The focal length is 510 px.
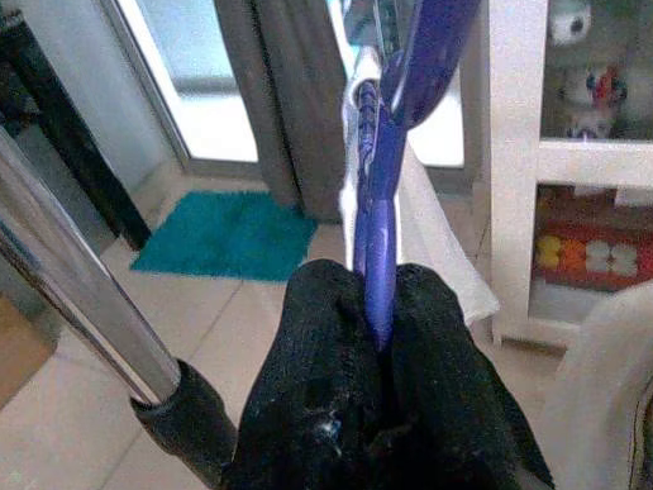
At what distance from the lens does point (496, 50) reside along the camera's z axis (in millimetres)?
596

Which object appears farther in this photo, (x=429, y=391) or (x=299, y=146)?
(x=299, y=146)

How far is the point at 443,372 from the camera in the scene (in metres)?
0.065

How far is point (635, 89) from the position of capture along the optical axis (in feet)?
2.032

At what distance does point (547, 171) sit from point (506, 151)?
6.2 centimetres

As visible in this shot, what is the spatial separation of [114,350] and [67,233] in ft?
0.151

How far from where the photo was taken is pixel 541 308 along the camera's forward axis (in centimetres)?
93.2

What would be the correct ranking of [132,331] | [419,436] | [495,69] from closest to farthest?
[419,436] < [132,331] < [495,69]

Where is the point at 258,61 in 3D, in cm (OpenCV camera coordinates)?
(-13.5, -36.8, 101.5)

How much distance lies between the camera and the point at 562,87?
64.2 centimetres

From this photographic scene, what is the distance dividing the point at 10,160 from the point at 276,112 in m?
0.995

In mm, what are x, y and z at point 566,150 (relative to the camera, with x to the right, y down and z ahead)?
(314, -124, 664)

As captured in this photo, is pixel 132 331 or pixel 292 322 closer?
pixel 292 322

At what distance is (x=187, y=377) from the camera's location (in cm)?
21.0

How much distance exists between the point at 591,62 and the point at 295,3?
0.521 meters

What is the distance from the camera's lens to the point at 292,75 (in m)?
0.986

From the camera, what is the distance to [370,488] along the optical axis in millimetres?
61

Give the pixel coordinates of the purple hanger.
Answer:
(385, 233)
